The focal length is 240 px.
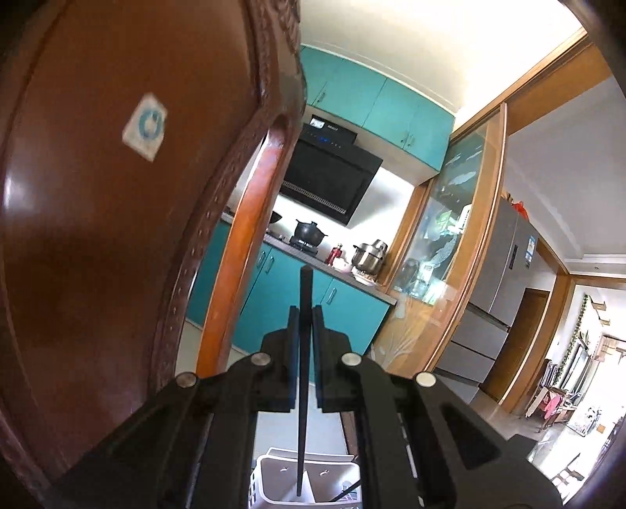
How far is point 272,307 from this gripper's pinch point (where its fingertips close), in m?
1.382

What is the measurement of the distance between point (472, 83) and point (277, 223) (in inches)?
76.93

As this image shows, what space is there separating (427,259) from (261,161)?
137.1 centimetres

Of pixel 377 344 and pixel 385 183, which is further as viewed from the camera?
pixel 385 183

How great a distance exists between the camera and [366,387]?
65mm

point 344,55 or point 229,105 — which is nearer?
point 229,105

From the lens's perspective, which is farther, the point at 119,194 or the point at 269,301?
the point at 269,301

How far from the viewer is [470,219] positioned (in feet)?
3.266

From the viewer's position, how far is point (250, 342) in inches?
58.03

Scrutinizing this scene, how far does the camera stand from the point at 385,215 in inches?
78.51

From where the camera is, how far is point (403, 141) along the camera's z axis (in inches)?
60.44

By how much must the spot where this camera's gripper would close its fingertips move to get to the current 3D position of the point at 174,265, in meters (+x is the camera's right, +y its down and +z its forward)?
(-0.081, -0.027, 0.006)

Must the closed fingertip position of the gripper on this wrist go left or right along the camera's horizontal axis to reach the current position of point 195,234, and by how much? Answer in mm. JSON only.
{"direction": "left", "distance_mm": 70}

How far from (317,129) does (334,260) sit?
958 millimetres

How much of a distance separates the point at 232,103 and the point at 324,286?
1.372 metres

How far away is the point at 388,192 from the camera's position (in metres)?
2.000

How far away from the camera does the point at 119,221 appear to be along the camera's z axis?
8.7 centimetres

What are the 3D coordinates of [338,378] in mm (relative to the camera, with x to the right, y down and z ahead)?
(13, 44, 77)

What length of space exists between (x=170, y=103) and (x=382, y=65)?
2142 mm

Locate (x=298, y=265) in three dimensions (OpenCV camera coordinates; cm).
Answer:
(-2.5, 7.3, 146.4)

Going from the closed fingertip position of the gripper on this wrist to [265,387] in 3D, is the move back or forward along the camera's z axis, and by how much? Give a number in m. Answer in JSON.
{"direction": "back", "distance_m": 0.059}

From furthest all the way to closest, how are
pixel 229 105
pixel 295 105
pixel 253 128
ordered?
pixel 295 105
pixel 253 128
pixel 229 105

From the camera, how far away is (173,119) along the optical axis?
96mm

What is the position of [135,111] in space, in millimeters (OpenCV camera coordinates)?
(-72, -61, 71)

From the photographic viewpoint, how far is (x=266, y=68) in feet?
0.489

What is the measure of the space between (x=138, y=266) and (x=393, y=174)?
7.301 feet

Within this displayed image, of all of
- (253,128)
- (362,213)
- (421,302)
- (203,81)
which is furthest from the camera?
(362,213)
